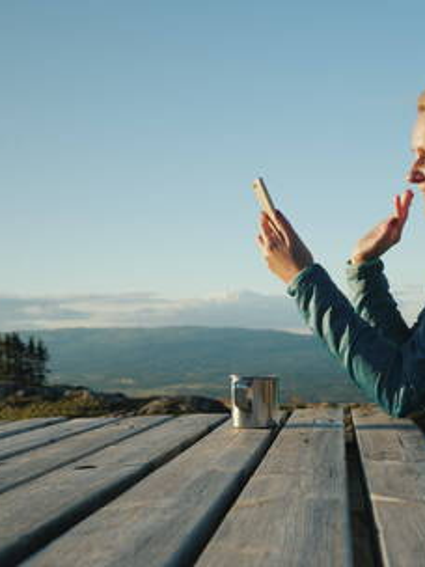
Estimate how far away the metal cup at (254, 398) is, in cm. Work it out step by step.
Edges: (254, 375), (254, 428)
Real size ≈ 24.6 cm
Size in pixels = 428 − 375 = 53 px
Focal length ≈ 730 px
Distance from the camera = focal length × real size ÷ size in pixels = 730 × 24.6 ÷ 53 = 338.8 cm
